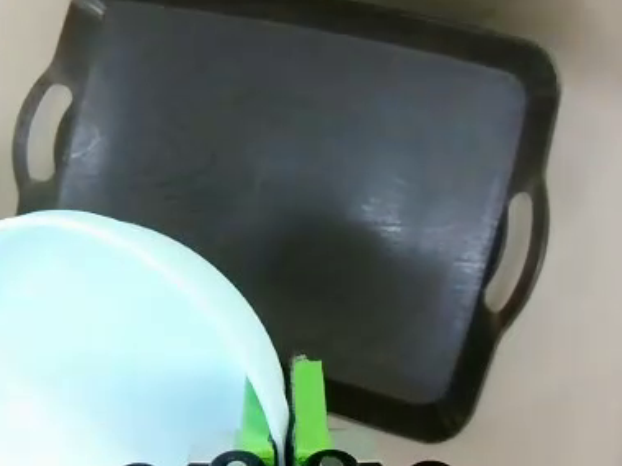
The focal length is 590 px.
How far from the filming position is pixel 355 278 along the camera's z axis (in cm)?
42.9

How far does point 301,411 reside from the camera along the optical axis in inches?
4.95

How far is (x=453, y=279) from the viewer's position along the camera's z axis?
1.365ft

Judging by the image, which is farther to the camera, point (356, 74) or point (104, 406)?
point (356, 74)

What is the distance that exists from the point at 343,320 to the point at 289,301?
0.140ft

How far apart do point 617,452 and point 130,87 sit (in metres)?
0.48

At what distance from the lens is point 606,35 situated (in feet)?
1.29

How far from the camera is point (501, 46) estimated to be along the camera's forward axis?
389 millimetres

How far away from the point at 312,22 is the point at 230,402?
13.34 inches

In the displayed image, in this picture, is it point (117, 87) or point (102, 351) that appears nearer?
point (102, 351)

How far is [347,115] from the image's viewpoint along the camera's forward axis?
1.408ft

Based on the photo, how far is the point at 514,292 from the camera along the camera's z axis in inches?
15.10

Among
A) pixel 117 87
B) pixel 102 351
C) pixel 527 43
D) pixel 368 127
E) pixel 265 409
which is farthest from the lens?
pixel 117 87

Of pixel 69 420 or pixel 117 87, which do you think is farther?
pixel 117 87

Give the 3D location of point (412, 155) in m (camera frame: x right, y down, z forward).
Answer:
(0.073, -0.055, 0.421)

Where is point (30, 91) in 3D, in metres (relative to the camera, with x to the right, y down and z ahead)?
(-0.231, -0.118, 0.446)

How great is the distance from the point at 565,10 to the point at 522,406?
0.965ft

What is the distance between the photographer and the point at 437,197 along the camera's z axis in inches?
16.46

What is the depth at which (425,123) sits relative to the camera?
419mm

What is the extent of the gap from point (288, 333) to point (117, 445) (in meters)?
0.27

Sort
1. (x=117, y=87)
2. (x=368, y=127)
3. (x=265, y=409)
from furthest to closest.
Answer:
(x=117, y=87)
(x=368, y=127)
(x=265, y=409)

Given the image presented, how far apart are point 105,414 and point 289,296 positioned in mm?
274

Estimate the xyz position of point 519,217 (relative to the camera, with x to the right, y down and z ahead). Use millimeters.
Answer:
(149, -11, 409)
